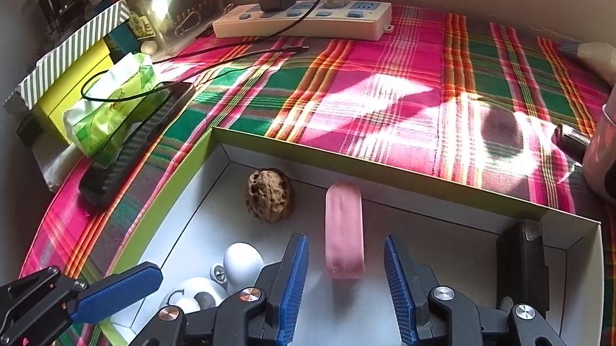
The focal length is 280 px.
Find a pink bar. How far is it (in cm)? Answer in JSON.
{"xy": [344, 230], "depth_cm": 12.6}
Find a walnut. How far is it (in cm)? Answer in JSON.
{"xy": [270, 199], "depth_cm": 13.9}
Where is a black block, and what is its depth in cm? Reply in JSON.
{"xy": [523, 266], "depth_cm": 10.1}
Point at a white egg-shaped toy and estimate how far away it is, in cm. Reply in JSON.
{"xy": [191, 295], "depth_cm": 11.0}
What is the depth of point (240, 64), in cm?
28.6
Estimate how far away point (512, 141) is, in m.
0.180
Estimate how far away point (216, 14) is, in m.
0.441
